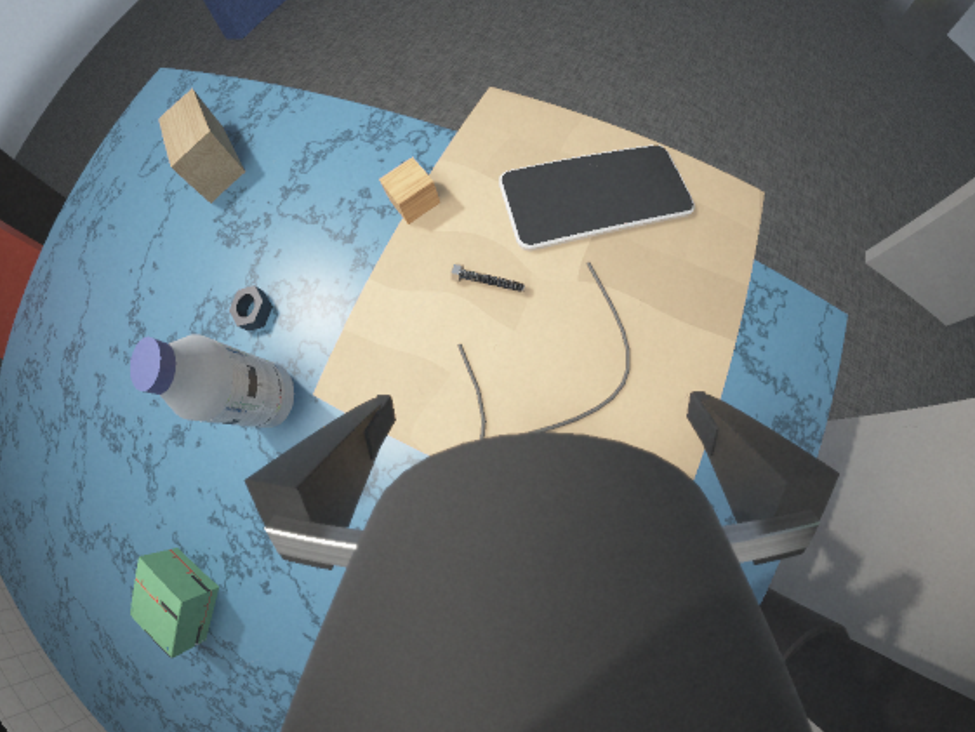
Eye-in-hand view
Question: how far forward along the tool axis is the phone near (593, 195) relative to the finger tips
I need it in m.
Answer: 0.214 m.

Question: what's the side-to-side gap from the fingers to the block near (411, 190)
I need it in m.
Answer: Left 0.098 m.

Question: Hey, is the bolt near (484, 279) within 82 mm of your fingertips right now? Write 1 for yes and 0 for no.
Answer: 0

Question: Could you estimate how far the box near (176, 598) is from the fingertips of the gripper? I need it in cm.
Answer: 33.5 cm.

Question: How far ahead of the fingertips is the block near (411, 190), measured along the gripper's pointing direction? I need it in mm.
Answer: 183 mm.

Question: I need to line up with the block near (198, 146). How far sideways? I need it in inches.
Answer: Left 12.3 in.

